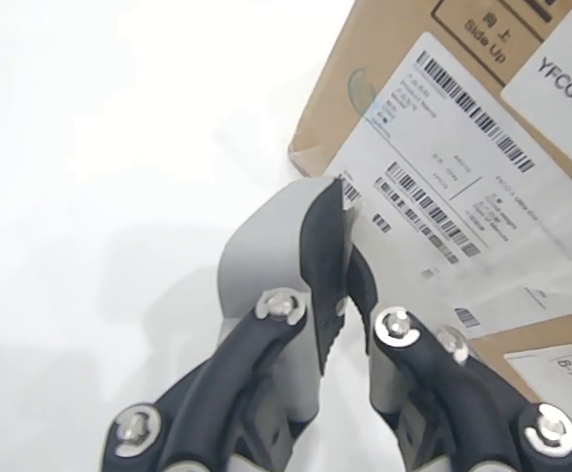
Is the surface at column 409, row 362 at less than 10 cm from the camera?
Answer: yep
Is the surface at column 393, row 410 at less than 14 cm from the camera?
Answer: yep
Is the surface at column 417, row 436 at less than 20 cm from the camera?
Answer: yep
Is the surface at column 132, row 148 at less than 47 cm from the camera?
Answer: yep
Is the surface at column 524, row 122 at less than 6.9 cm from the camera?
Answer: nope
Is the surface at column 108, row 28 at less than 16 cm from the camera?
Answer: nope
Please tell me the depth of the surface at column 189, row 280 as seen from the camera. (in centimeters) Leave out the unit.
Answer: 18.0
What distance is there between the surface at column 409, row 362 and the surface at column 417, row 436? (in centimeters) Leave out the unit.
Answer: 1.5
